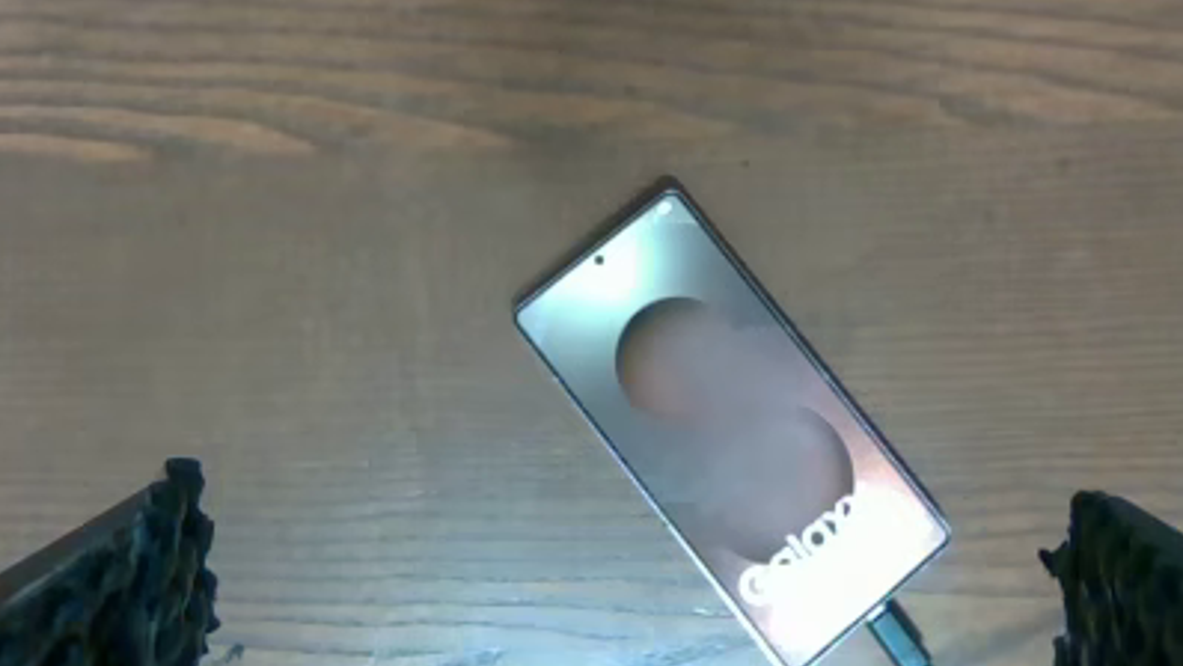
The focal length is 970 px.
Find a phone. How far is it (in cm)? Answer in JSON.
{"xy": [789, 500], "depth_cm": 34.5}
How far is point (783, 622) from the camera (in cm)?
33.9
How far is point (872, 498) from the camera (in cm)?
34.5
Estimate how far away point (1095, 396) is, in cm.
36.6
